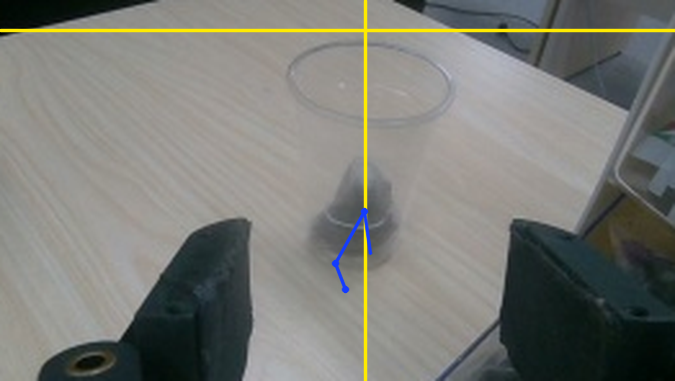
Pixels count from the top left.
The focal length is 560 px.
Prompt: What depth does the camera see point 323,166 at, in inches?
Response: 9.6 inches

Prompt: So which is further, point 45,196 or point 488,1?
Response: point 488,1

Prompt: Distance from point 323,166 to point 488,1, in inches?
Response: 85.9 inches

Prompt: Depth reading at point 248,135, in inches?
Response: 14.3 inches

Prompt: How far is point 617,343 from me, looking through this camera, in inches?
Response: 2.7 inches

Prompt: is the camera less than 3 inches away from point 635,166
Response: no

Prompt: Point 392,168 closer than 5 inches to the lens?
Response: no

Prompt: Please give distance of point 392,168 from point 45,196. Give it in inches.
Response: 7.7 inches

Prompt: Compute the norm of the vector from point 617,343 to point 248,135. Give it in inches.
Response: 12.4 inches

